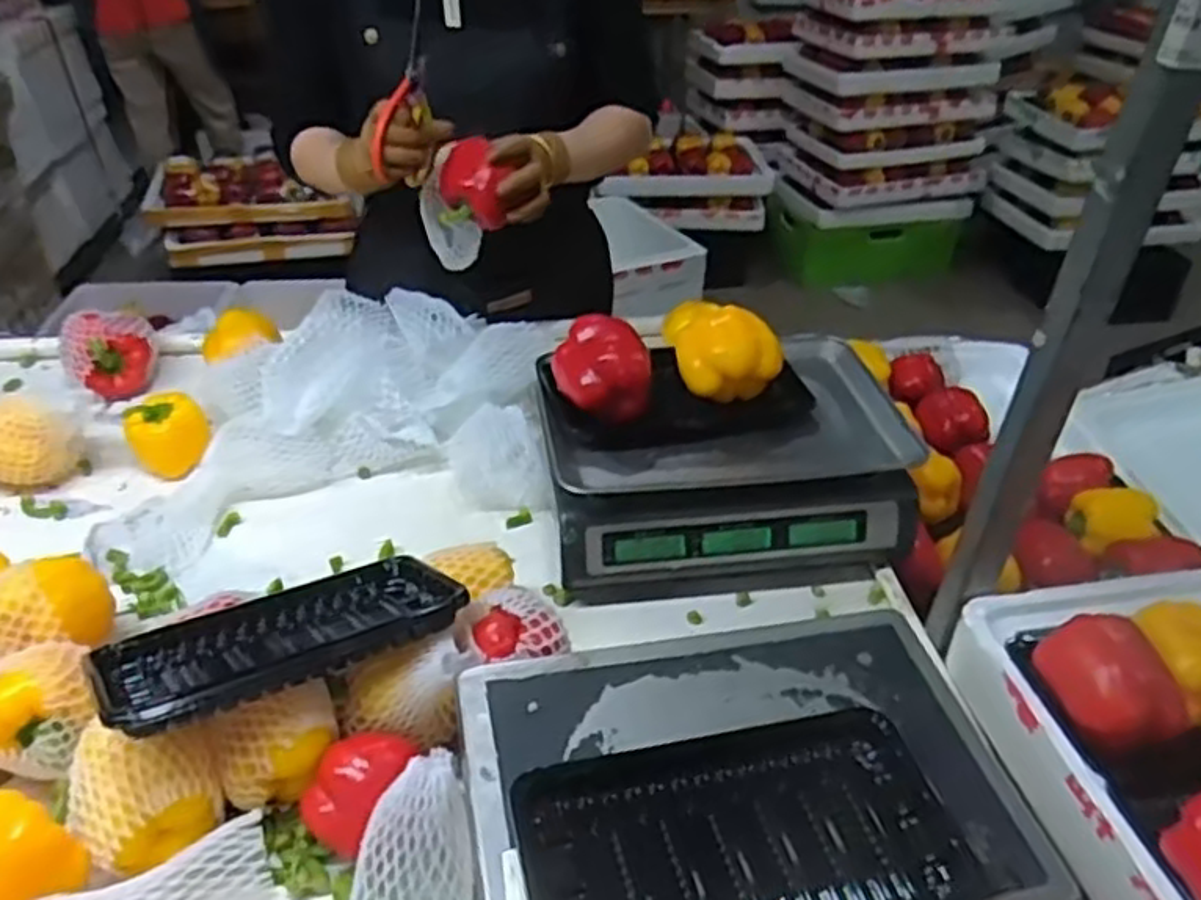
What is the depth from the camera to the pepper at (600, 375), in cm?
87.6
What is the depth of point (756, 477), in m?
0.852
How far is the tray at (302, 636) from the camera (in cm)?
69.3
